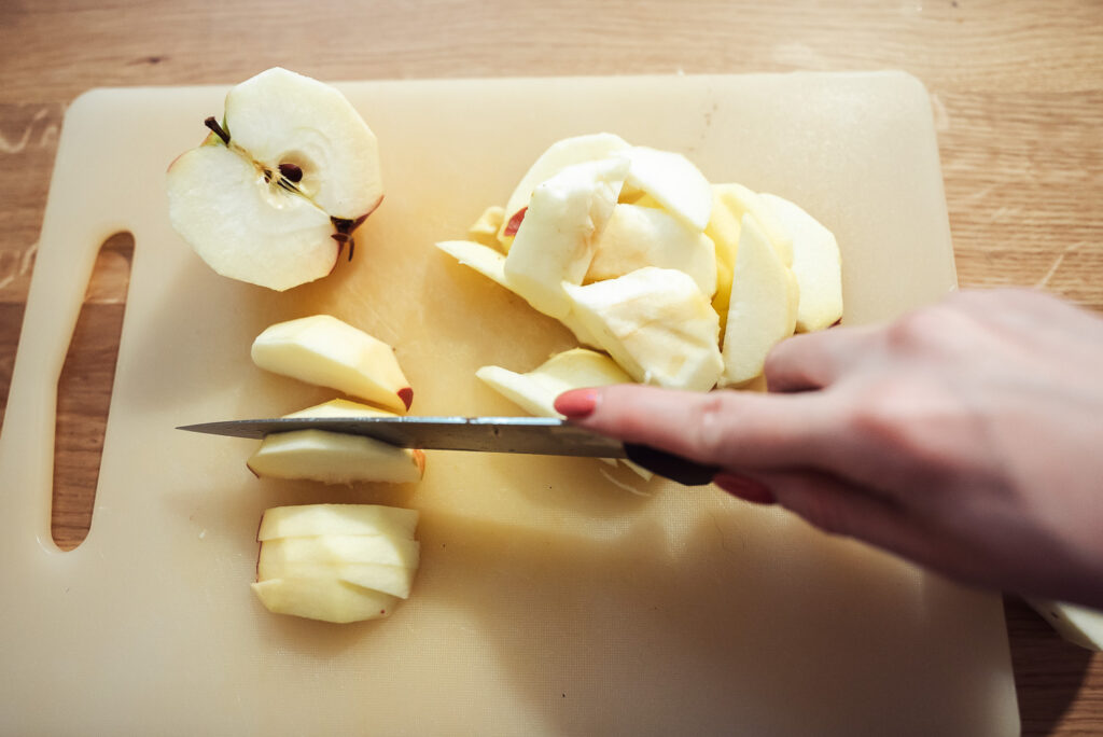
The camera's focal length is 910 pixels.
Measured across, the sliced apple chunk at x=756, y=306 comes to 0.9 inches.
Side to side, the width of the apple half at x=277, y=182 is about 3.0 inches.
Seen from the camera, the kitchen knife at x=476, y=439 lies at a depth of 12.0 inches.
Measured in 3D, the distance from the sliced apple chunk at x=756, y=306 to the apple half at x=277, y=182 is 6.9 inches.
